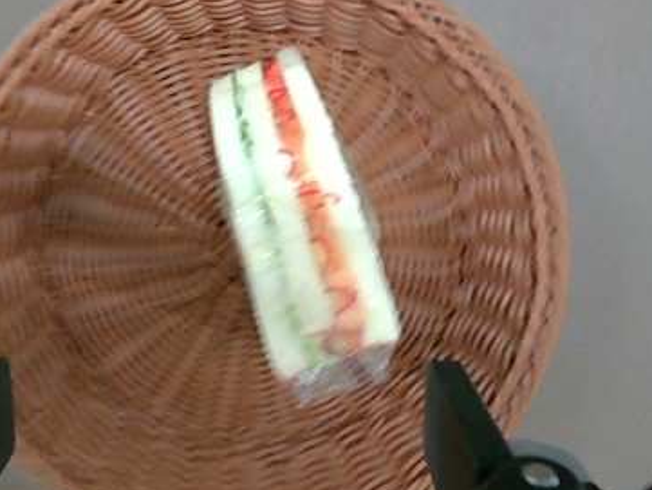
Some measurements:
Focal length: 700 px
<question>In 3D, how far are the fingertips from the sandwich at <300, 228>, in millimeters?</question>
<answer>Roughly 111mm.</answer>
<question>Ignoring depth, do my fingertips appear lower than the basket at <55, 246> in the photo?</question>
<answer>Yes.</answer>
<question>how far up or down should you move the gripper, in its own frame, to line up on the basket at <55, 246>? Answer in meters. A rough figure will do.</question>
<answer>0.03m down.</answer>
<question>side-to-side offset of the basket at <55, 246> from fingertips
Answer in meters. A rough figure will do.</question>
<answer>0.10m to the left.</answer>
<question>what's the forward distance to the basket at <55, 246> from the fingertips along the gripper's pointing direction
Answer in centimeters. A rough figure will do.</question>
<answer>Roughly 20cm.</answer>
